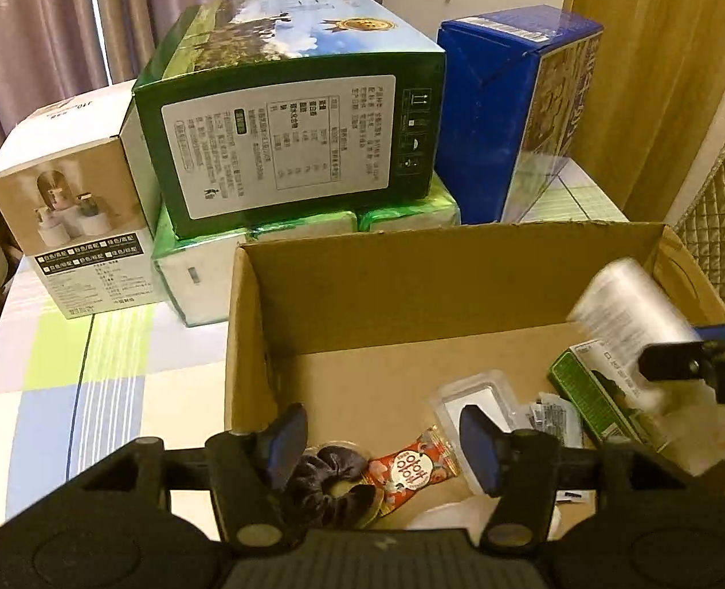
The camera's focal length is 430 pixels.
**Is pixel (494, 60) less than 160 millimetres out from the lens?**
no

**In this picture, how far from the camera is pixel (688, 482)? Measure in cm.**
6.1 centimetres

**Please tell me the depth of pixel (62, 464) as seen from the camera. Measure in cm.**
27.1 centimetres

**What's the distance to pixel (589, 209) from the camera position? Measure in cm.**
49.9 centimetres

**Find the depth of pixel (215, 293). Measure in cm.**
34.2 centimetres

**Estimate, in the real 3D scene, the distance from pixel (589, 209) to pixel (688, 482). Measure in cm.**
51.7 centimetres

